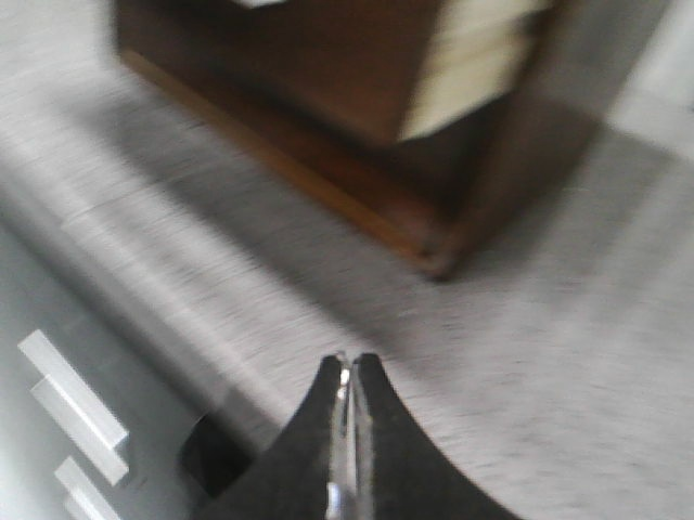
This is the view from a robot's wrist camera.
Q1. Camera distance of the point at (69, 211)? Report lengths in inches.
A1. It's about 12.2 inches away.

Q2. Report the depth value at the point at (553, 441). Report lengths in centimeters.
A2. Approximately 24.3 centimeters.

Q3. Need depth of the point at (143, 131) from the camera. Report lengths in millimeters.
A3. Estimated at 384 millimeters.

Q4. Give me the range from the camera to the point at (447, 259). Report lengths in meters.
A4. Looks like 0.296 meters.

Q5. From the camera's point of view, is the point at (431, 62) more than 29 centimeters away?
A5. no

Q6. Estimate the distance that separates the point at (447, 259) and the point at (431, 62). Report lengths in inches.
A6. Around 5.5 inches.

